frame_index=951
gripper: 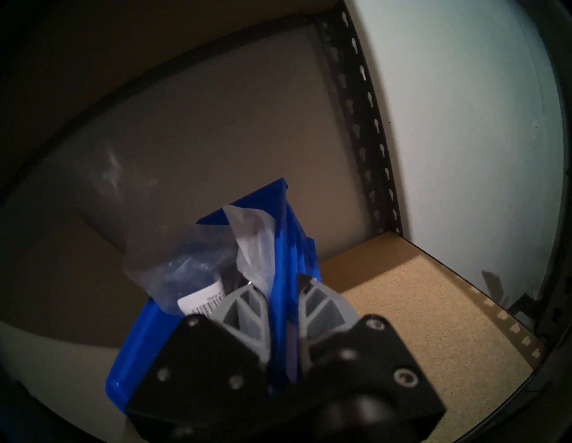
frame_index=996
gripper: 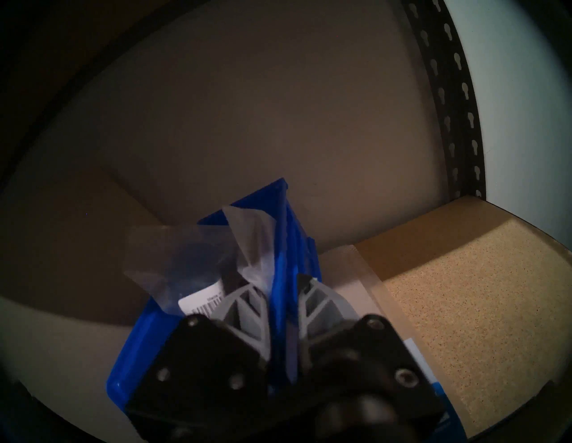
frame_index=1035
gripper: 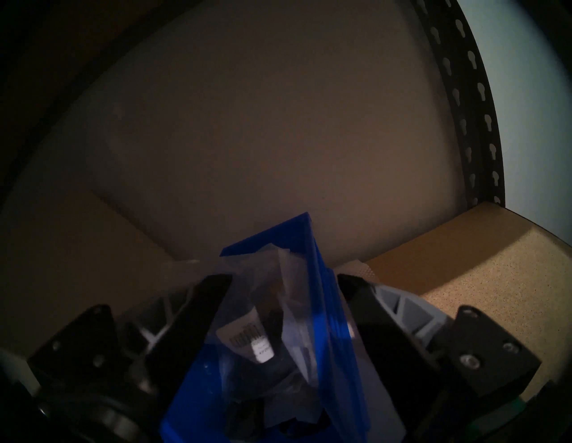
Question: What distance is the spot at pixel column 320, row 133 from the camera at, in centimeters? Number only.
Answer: 24.0

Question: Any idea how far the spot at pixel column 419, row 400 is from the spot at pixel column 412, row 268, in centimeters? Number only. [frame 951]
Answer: 29.4

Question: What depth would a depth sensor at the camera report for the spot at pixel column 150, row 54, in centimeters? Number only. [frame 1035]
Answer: 18.7

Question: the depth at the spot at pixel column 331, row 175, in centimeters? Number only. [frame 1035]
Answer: 26.0

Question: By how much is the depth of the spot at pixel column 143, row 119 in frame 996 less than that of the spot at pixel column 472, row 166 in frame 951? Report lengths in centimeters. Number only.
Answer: 17.3

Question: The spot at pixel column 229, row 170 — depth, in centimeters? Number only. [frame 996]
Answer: 27.5

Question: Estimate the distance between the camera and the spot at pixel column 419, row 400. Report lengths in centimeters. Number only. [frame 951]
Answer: 4.5

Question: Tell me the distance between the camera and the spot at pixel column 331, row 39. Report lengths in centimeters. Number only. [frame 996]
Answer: 22.2

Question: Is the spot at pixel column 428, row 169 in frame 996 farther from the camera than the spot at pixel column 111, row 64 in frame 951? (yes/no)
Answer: Yes.

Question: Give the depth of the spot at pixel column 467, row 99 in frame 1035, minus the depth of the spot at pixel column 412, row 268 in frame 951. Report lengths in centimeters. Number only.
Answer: -8.4

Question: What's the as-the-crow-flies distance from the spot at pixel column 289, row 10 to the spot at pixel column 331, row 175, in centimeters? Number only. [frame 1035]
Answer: 18.2

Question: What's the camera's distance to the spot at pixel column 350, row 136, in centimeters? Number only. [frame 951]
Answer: 32.7

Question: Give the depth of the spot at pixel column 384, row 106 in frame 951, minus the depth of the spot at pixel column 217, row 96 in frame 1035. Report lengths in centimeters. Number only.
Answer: 11.9

